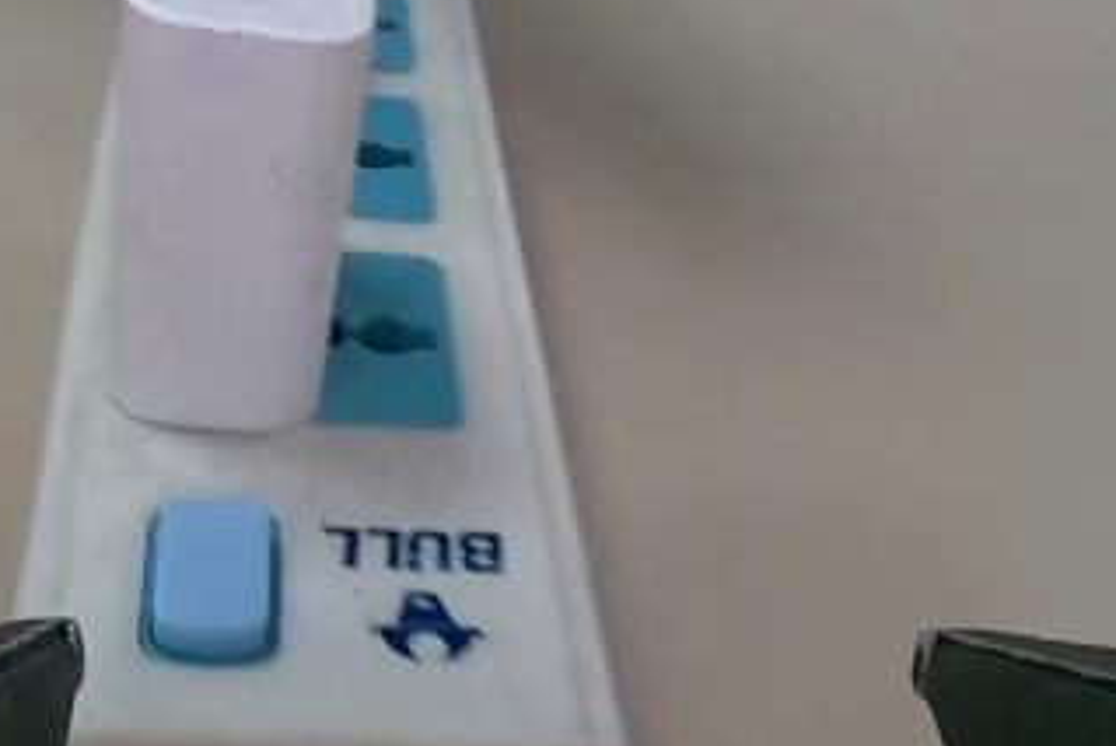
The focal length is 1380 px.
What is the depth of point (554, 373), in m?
0.227
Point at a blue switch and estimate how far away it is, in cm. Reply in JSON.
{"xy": [208, 583], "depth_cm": 13.2}
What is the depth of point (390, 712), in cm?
12.9
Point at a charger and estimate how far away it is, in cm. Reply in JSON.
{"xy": [232, 145], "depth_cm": 12.7}
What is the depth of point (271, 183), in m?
0.130
